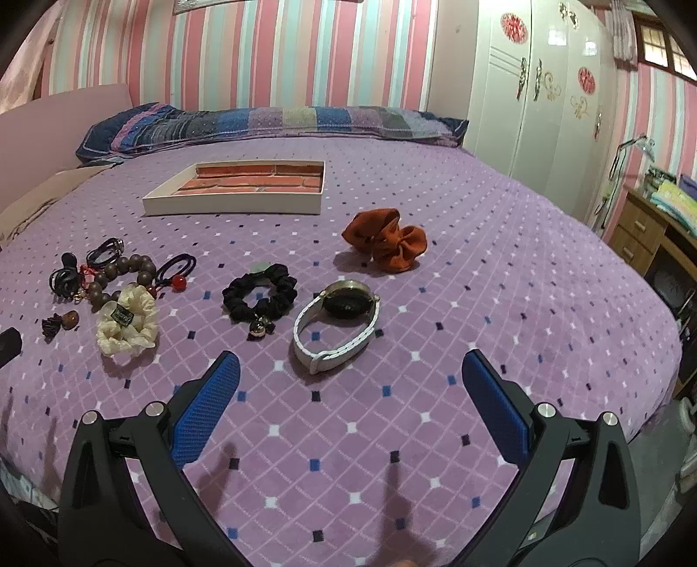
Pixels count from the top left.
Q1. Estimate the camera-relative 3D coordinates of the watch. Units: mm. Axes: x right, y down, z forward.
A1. 0, 18, 220

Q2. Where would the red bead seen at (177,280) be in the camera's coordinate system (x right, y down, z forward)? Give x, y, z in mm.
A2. -168, 3, 228

